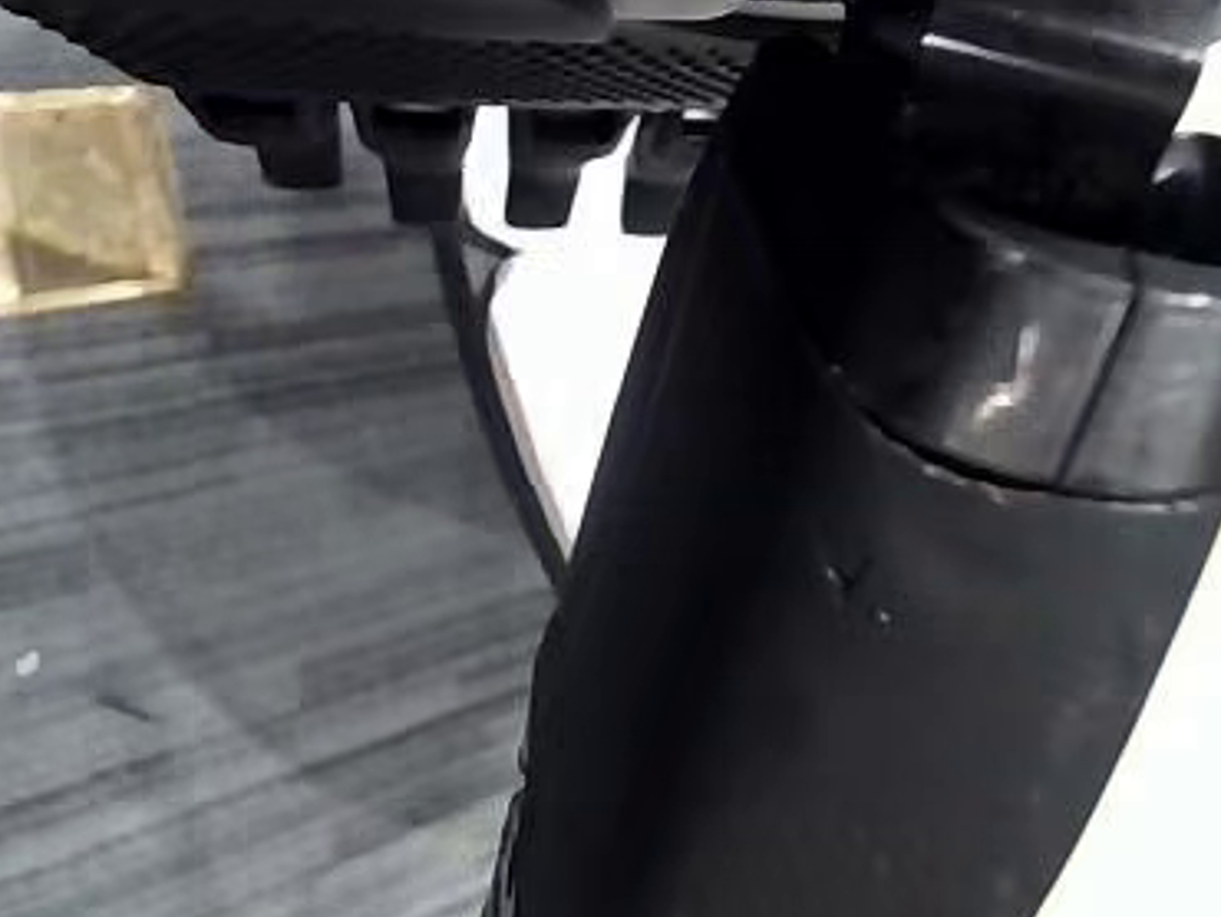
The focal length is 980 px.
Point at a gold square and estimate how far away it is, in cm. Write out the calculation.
Pixel: (51, 196)
Opposite edges: (35, 91), (72, 309)
Apparent span = √((72 - 35)² + (309 - 91)²) = 221 px
Real span ≈ 13.0 cm
Depth = focal length × real span / apparent span = 980 × 13.0 / 221 = 57.6 cm
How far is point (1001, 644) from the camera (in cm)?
6.0
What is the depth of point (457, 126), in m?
0.121
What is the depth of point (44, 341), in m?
0.585
